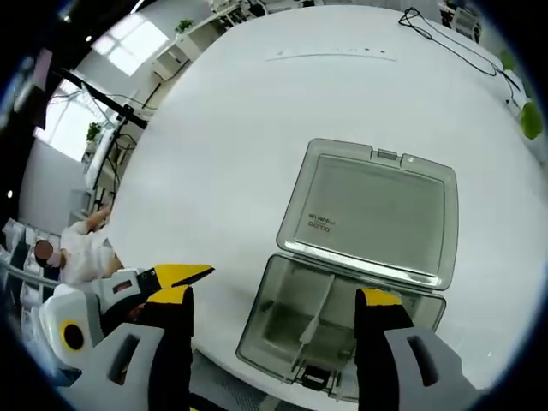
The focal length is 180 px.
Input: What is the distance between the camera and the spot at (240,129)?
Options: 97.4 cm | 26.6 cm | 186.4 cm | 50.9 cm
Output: 26.6 cm
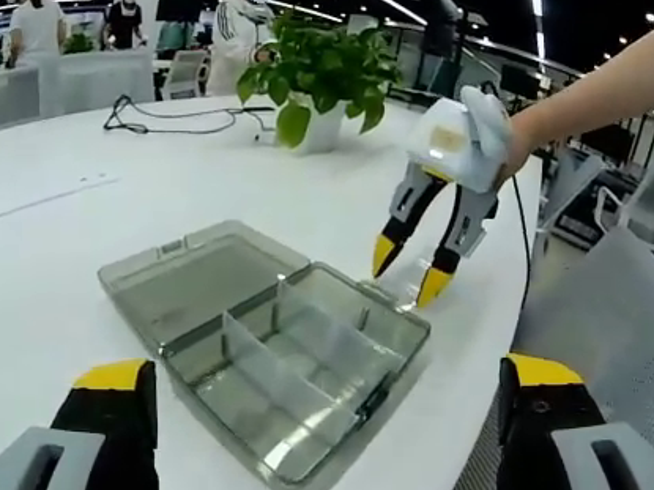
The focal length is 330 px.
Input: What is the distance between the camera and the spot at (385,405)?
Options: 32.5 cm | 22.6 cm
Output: 22.6 cm
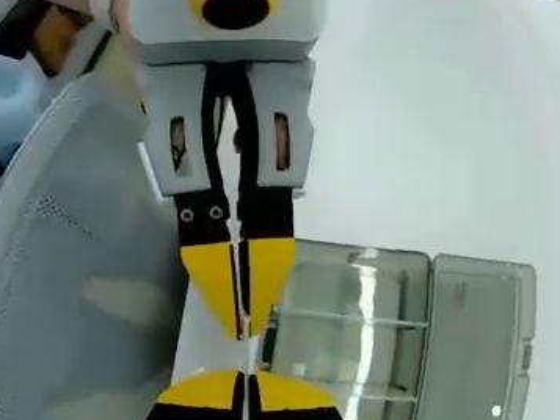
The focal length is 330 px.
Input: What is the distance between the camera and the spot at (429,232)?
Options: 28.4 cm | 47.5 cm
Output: 28.4 cm
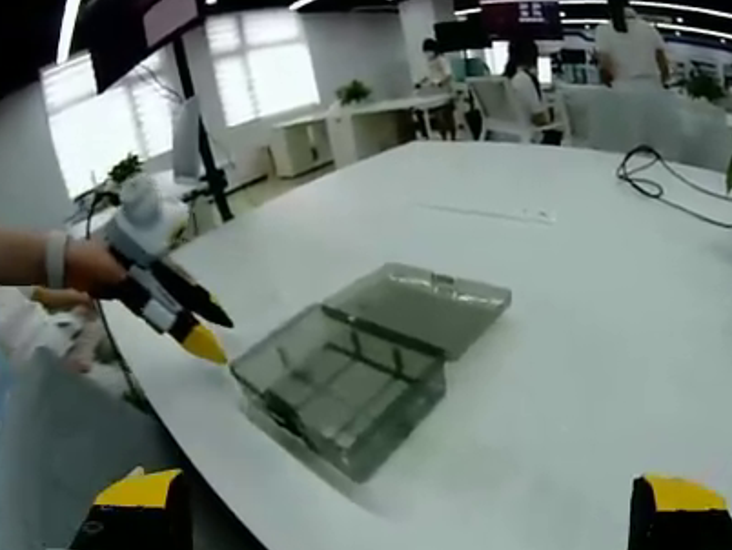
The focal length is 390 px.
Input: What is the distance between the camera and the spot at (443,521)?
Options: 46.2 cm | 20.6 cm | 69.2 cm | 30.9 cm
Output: 20.6 cm
